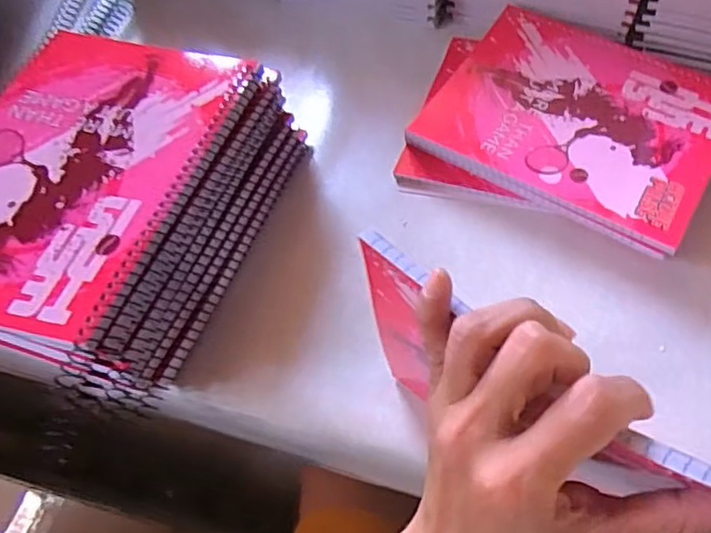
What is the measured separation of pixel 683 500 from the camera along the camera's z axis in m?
0.20

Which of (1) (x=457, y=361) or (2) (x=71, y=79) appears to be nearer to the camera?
(1) (x=457, y=361)

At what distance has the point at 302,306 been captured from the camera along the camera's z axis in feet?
1.30

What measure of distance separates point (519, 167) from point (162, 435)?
82.9cm

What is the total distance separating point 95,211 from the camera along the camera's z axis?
0.37 m

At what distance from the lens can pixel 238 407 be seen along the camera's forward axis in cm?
38.7

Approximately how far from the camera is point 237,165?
401 mm

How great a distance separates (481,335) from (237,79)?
0.873 ft

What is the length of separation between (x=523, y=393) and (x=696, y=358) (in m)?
0.20

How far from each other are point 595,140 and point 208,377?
0.29m

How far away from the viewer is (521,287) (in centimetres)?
37.6

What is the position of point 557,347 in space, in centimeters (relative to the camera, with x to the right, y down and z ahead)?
(6.7, 2.7, 19.3)

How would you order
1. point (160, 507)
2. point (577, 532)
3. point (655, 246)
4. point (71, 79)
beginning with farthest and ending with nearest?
point (160, 507) > point (71, 79) > point (655, 246) > point (577, 532)

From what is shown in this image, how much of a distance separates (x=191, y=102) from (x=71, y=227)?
100mm

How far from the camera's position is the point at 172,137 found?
15.26 inches

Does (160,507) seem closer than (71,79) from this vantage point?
No

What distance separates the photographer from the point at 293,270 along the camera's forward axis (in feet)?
1.36

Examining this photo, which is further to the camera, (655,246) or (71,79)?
(71,79)

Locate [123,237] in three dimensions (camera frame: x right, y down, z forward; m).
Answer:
(-0.119, -0.017, 0.357)

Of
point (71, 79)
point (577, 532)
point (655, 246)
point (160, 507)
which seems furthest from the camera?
point (160, 507)

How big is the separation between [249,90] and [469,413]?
0.881ft

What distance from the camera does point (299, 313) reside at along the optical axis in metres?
0.40

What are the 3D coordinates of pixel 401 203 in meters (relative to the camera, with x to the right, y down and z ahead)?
(0.035, -0.045, 0.430)
